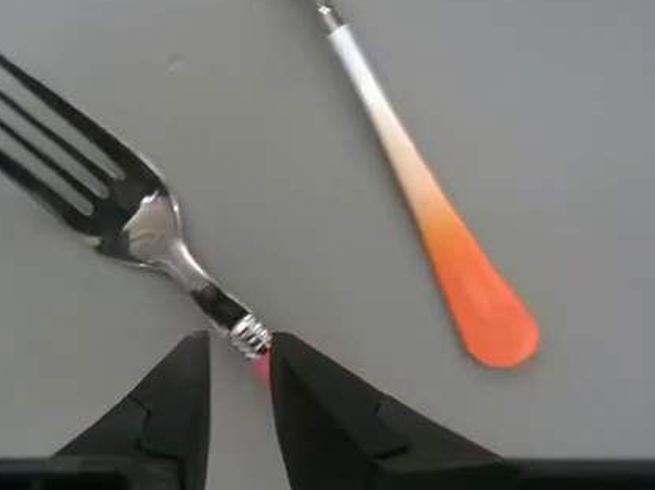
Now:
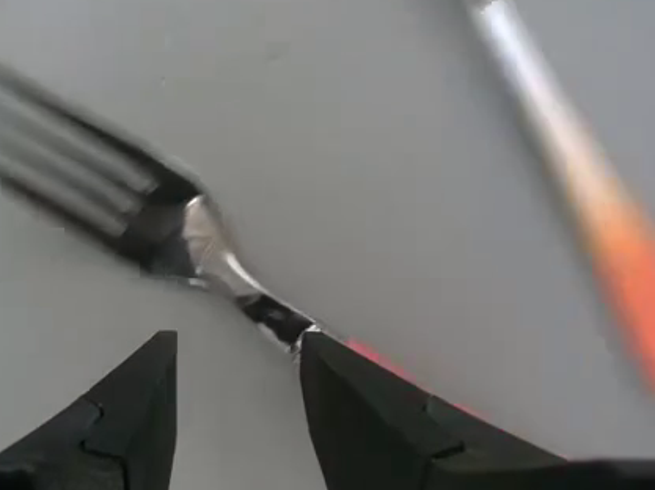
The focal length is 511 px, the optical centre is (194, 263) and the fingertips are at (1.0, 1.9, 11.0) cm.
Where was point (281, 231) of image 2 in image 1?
[219, 224]
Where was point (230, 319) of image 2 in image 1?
[183, 309]
